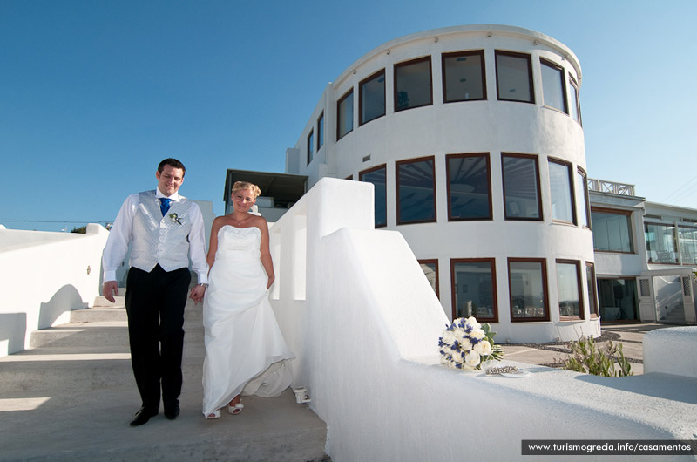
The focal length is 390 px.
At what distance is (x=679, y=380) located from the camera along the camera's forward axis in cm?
167

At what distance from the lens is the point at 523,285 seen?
33.7 feet

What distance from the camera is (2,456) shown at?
220cm

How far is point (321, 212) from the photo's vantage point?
3.32 metres

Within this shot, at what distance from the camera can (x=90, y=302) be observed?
23.4ft

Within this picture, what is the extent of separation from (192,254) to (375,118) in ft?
31.2

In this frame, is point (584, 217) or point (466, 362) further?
point (584, 217)

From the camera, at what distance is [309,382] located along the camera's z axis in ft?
11.0

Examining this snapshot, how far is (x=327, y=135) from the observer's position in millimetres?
13648

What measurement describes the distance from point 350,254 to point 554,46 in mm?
12213

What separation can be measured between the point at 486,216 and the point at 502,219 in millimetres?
401

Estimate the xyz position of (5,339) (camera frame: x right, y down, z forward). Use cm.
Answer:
(-373, 118, 427)

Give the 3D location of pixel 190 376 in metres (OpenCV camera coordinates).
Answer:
(-1.62, 1.48, 4.00)

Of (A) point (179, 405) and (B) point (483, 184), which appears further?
(B) point (483, 184)

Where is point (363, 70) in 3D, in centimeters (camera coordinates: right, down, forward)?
(49, -514, 1254)

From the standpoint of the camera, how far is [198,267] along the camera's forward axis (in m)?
3.25

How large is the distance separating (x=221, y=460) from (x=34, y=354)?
3229 mm

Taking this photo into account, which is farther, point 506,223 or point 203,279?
point 506,223

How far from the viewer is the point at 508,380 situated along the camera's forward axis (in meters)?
1.55

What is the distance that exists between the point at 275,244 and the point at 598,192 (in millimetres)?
16974

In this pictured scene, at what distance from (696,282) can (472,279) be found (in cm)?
1454

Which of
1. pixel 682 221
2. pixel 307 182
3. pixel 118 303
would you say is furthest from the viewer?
pixel 682 221

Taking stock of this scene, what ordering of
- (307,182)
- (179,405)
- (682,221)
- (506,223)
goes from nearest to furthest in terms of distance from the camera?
1. (179,405)
2. (506,223)
3. (307,182)
4. (682,221)
